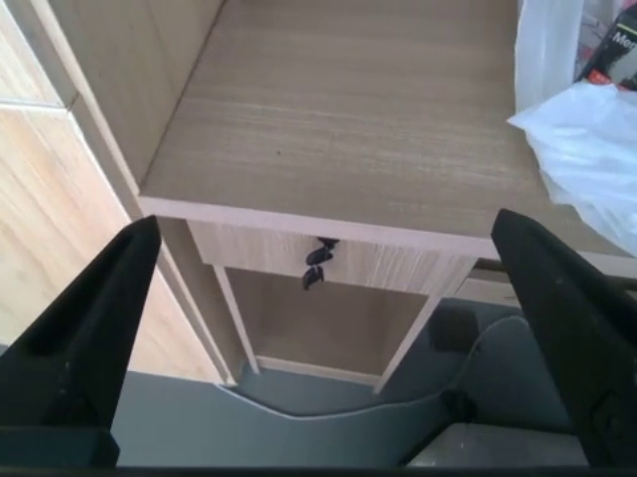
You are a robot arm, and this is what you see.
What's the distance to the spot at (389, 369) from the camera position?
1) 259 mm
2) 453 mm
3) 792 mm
3)

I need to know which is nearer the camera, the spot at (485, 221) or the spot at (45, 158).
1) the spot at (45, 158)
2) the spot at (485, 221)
1)

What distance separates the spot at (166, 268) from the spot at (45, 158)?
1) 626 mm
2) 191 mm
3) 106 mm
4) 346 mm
2)

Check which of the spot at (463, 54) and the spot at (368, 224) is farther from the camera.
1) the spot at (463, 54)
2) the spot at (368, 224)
1)

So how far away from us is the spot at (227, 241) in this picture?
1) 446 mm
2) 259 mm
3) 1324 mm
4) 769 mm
1)

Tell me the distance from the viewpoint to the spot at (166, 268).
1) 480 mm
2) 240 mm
1)

